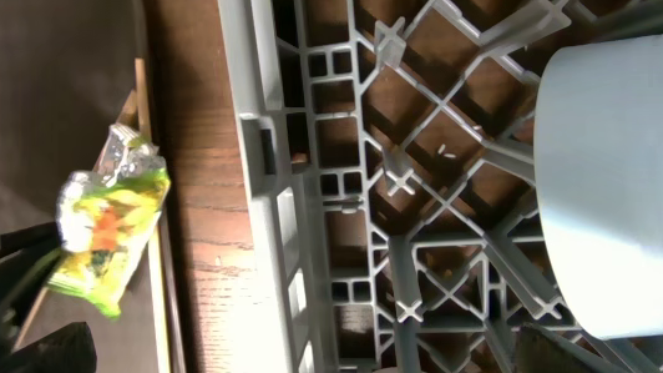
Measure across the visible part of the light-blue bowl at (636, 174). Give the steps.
Real size ≈ 10.4 cm
Edge pixels: (623, 40), (623, 337)
Apparent size = 337 − 40 = 297 px
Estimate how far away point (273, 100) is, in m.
0.164
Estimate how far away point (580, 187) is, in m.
0.125
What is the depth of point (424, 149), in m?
0.237
